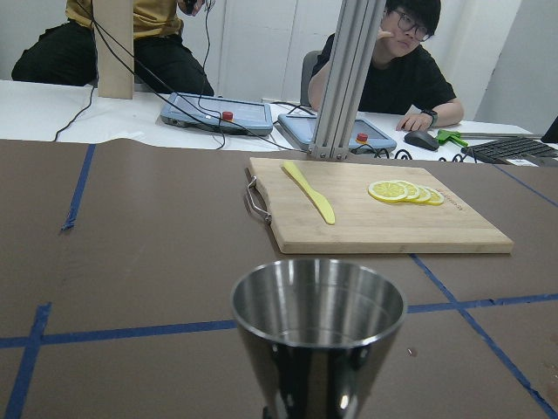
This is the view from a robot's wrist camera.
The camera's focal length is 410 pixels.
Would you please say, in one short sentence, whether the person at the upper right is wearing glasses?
Yes, the person at the upper right is wearing glasses.
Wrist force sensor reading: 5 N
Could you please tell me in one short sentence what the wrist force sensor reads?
The wrist force sensor reads 5 N.
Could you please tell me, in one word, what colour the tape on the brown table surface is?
Blue
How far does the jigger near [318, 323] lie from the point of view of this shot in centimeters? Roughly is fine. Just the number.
14
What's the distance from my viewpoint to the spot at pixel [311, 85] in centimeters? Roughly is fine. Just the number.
138
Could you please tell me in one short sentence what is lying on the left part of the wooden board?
It is a yellow knife.
